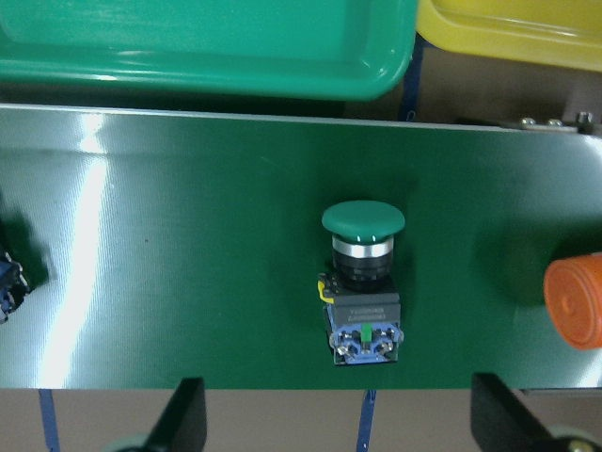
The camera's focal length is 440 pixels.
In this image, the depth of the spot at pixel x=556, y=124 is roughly 8.8 inches.
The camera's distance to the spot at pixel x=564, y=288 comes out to 8.7 inches.
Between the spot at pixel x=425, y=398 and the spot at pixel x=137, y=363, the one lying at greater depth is the spot at pixel x=425, y=398.
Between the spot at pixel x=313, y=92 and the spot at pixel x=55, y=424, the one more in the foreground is the spot at pixel x=313, y=92.
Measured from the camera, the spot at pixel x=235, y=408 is 13.2 inches away.
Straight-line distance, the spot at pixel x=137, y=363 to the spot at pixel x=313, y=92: 6.9 inches.
